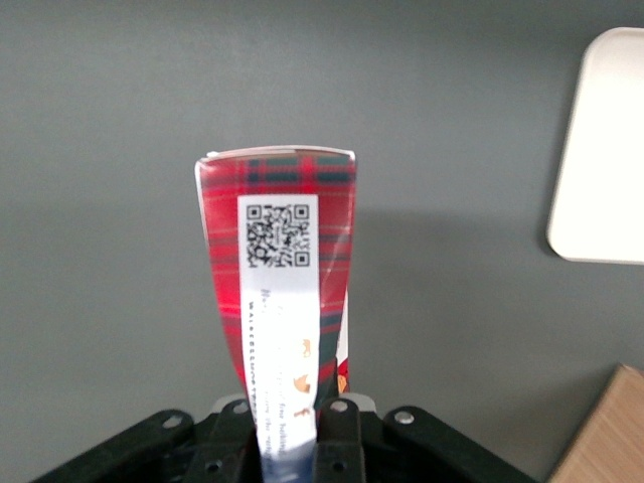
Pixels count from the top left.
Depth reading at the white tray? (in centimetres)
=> 49cm
